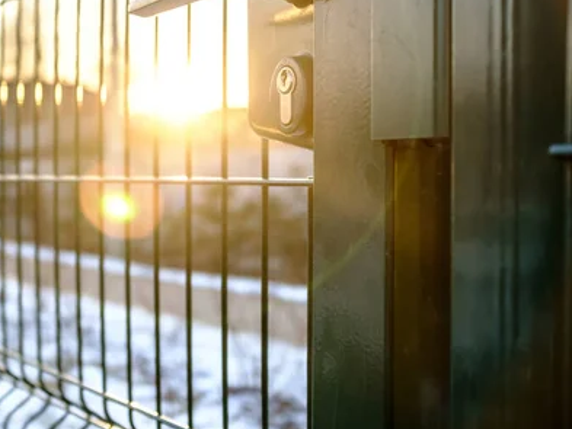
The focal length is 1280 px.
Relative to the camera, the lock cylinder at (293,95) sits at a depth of 80 cm.
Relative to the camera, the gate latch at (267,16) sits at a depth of 83 cm.
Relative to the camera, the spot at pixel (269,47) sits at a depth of 83 cm.
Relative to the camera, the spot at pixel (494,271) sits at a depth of 66 cm.
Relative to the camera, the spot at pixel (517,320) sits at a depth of 65 cm.
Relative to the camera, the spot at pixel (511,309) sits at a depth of 66 cm.
